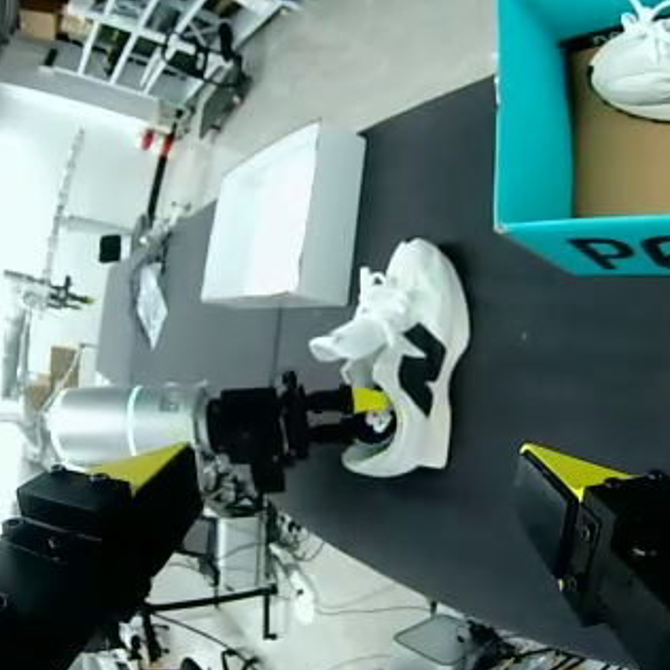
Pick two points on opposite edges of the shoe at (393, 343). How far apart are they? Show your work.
Physical span: about 23.9 cm
Edges: (374, 275), (429, 464)
Span in pixels = sqrt((429 - 374)^2 + (464 - 275)^2) = 197 px
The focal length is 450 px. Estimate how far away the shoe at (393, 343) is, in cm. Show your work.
Depth = focal length * physical span / span in pixels = 450 * 23.9 / 197 = 54.6 cm
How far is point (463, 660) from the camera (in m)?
0.88
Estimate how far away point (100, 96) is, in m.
4.09
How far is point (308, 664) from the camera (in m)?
1.69
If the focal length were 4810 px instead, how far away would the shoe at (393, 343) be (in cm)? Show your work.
Depth = focal length * physical span / span in pixels = 4810 * 23.9 / 197 = 583.5 cm
